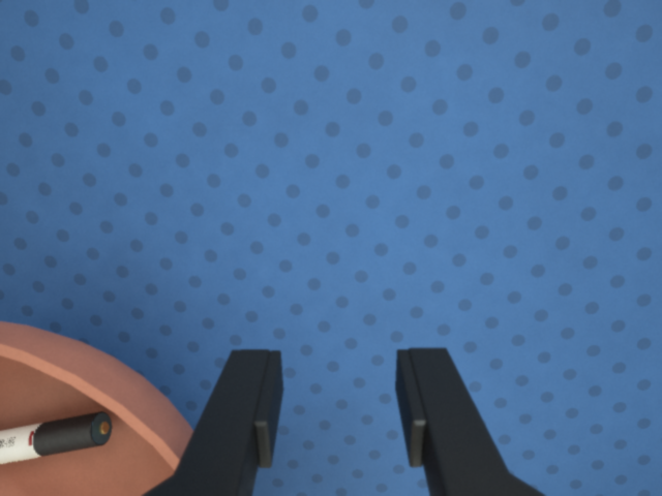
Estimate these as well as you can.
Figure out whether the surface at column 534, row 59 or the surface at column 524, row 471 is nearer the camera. It's the surface at column 534, row 59.
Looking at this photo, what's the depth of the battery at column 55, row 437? 13.9 centimetres, roughly.
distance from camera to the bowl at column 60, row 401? Looks like 14.6 centimetres.
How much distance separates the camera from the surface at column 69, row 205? 13.0 centimetres or so.
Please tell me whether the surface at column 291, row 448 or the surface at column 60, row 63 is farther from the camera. That's the surface at column 291, row 448.
